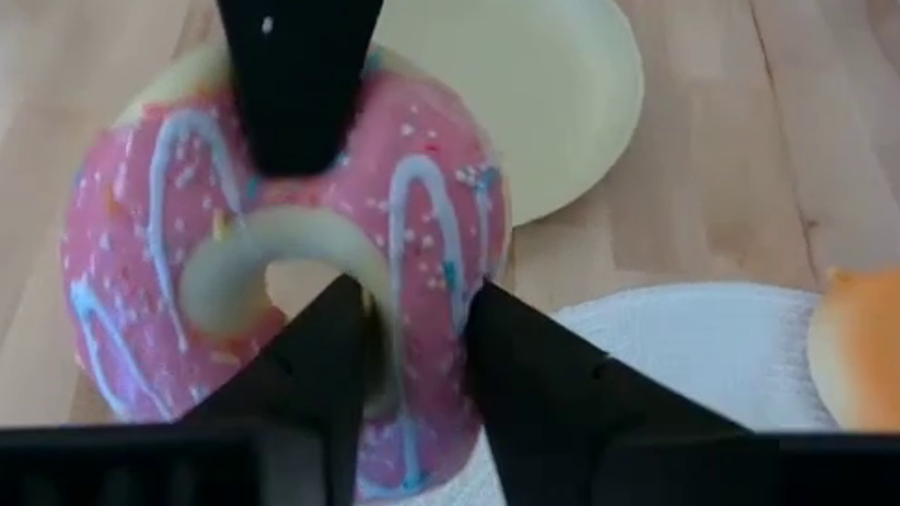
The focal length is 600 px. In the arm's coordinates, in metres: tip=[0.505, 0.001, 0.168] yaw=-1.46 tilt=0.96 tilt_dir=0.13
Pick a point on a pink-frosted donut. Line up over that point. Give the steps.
Pink-frosted donut: at (292, 253)
Spot straight below the gripper: (423, 303)
Gap right in the picture ≈ -0.023 m
Gap up in the picture ≈ 0.004 m
Picture right, in the arm's axes = (cos(yaw), sin(yaw)) = (cos(-1.46), sin(-1.46)) = (0.111, -0.994)
Picture up, in the arm's axes = (-sin(yaw), cos(yaw)) = (0.994, 0.111)
Move = gap right × picture right + gap up × picture up = -0.023 × (0.111, -0.994) + 0.004 × (0.994, 0.111) = (0.001, 0.023) m
Target = tip + move = (0.505, 0.001) + (0.001, 0.023) = (0.506, 0.024) m
Length of the move = √(0.001² + 0.023²) = 0.023 m
Lined up before the move (within 0.02 m)? 0.023 ≥ 0.02, so no
